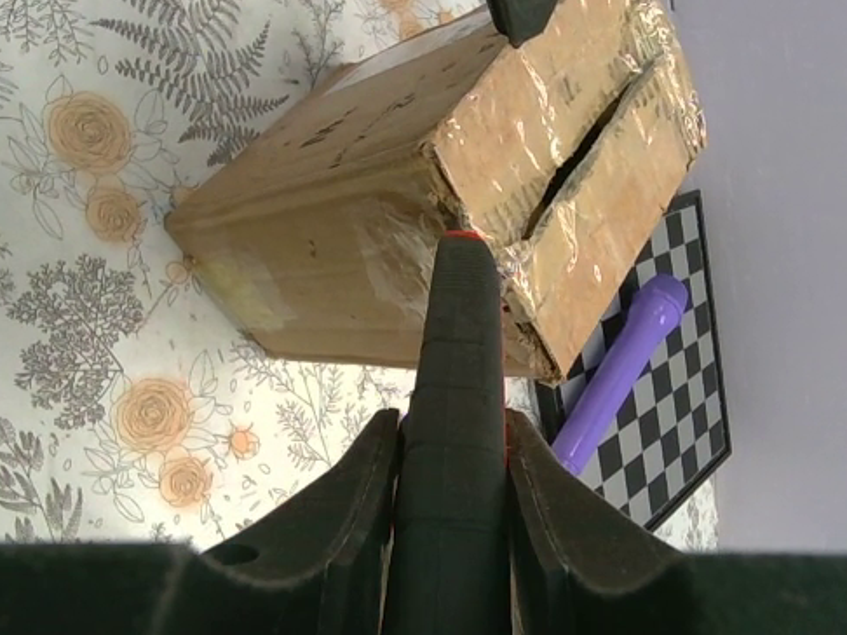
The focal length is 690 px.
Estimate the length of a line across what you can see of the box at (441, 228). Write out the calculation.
Real size ≈ 26.3 cm
Opposite edges: (246, 329), (696, 99)
Size in the image = √((696 - 246)² + (329 - 99)²) = 505 px
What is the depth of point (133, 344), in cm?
35.5
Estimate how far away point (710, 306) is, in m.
0.77
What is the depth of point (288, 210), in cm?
27.4
